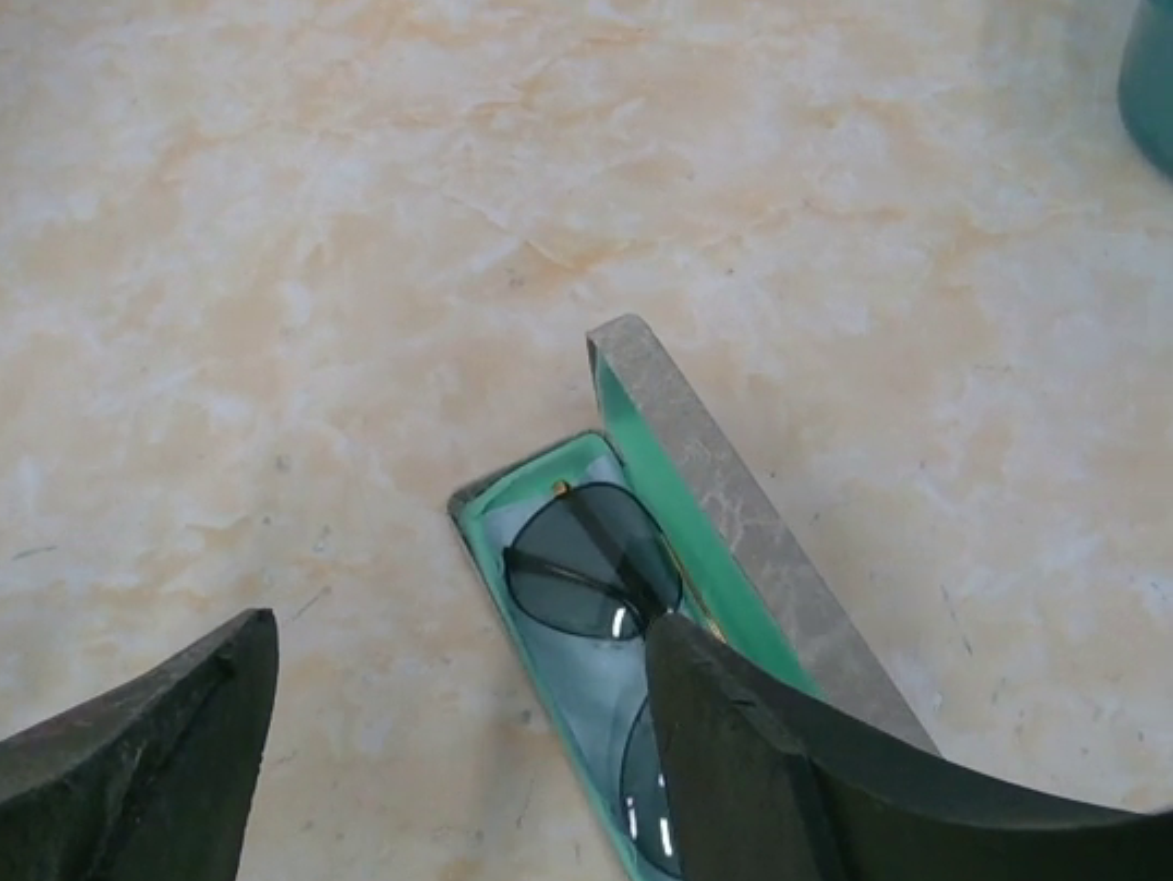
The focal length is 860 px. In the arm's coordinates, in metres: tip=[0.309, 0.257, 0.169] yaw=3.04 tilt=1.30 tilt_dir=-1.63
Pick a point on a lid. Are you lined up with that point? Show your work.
Lid: pixel (768, 594)
Going straight down, the gripper lands at: (535, 763)
Offset right in the image: about 0.067 m
Offset up in the image: about 0.028 m
Image right, in the arm's axes = (cos(yaw), sin(yaw)) = (cos(3.04), sin(3.04)) = (-0.995, 0.101)
Image up, in the arm's axes = (-sin(yaw), cos(yaw)) = (-0.101, -0.995)
Move = offset right * image right + offset up * image up = 0.067 * (-0.995, 0.101) + 0.028 * (-0.101, -0.995) = (-0.069, -0.021) m
Target = tip + move = (0.309, 0.257) + (-0.069, -0.021) = (0.240, 0.236) m
Length of the move = sqrt((-0.069)^2 + (-0.021)^2) = 0.072 m
Lined up (within 0.02 m)? 0.072 >= 0.02, so no
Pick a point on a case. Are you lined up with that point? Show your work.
Case: pixel (655, 445)
Going straight down, the gripper lands at: (535, 763)
Offset right in the image: about 0.042 m
Offset up in the image: about 0.077 m
Image right, in the arm's axes = (cos(yaw), sin(yaw)) = (cos(3.04), sin(3.04)) = (-0.995, 0.101)
Image up, in the arm's axes = (-sin(yaw), cos(yaw)) = (-0.101, -0.995)
Move = offset right * image right + offset up * image up = 0.042 * (-0.995, 0.101) + 0.077 * (-0.101, -0.995) = (-0.050, -0.072) m
Target = tip + move = (0.309, 0.257) + (-0.050, -0.072) = (0.259, 0.185) m
Length of the move = sqrt((-0.050)^2 + (-0.072)^2) = 0.088 m
Lined up (within 0.02 m)? 0.088 >= 0.02, so no
